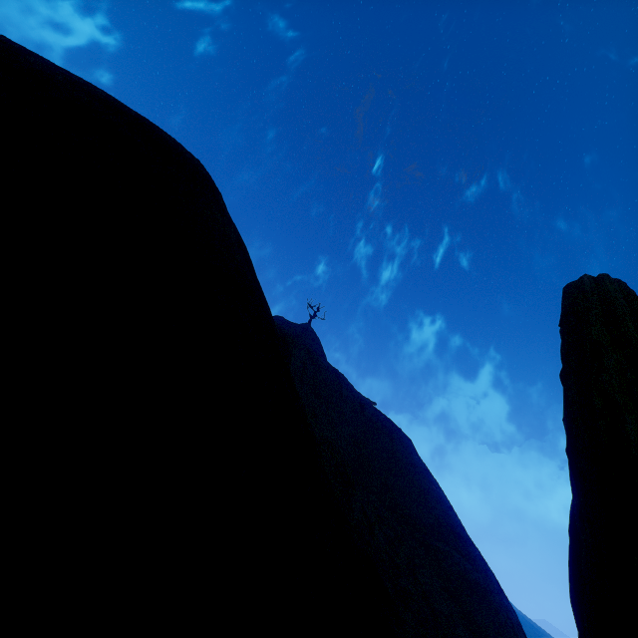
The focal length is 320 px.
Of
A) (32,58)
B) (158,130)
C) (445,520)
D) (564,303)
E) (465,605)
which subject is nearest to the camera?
(564,303)

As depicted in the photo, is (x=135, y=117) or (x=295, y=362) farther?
(x=295, y=362)

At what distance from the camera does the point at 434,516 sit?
16750 mm

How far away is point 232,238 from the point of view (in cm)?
320

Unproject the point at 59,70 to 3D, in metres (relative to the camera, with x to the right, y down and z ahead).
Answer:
(-1.94, -1.86, 2.38)

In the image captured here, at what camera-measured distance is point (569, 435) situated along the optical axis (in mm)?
1023

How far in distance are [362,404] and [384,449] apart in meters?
3.02

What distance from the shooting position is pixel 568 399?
1100 millimetres

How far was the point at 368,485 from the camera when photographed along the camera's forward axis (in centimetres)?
1602

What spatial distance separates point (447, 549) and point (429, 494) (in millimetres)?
4209

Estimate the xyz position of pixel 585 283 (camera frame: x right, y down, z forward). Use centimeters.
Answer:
(117, -16, 140)

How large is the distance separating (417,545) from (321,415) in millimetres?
6215

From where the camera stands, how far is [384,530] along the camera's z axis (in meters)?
10.5

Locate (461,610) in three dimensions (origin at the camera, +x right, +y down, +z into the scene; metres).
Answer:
(5.04, 10.35, 11.33)

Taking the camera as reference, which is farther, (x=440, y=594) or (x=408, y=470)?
(x=408, y=470)

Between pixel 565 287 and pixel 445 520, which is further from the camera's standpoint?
pixel 445 520

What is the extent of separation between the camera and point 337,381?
18375 mm

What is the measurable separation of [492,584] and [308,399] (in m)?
11.9

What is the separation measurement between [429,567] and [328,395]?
25.8ft

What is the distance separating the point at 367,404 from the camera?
21.3 metres

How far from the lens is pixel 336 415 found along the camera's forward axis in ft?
53.5

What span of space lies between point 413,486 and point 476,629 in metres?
6.57

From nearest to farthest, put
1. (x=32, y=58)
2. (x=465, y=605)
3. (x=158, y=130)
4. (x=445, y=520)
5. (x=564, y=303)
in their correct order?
(x=564, y=303) < (x=32, y=58) < (x=158, y=130) < (x=465, y=605) < (x=445, y=520)
